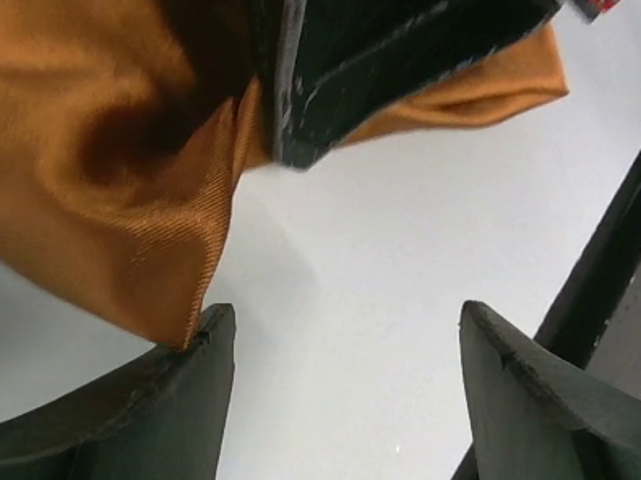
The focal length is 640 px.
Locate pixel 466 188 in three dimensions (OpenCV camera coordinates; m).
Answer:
(0.056, -0.019, 0.239)

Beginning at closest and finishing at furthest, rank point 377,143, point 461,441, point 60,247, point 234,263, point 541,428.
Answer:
point 541,428, point 60,247, point 234,263, point 377,143, point 461,441

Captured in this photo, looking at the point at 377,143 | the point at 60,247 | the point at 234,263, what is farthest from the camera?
the point at 377,143

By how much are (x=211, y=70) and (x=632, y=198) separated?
248 millimetres

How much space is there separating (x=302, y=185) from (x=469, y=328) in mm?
74

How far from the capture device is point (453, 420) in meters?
0.237

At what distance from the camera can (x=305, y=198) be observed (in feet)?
0.633

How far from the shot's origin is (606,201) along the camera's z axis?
30.6 cm

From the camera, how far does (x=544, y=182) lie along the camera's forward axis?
0.272m

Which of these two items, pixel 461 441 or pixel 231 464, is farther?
pixel 461 441

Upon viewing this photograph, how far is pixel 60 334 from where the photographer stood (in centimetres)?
15.0

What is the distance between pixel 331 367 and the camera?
0.200 m

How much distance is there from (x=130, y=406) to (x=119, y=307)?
1.76 inches

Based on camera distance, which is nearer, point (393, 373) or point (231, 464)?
point (231, 464)

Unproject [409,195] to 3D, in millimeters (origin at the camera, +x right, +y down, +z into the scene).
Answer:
(31, -15, 220)

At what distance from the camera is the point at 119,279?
0.422ft

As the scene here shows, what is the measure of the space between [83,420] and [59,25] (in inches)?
3.82

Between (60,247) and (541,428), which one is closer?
(541,428)

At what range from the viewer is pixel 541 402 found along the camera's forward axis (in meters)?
0.087

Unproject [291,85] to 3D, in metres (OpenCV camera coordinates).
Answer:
(-0.007, -0.037, 0.152)

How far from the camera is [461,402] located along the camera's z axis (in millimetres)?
240

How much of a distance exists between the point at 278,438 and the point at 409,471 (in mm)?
61

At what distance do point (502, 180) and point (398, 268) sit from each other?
2.66 inches
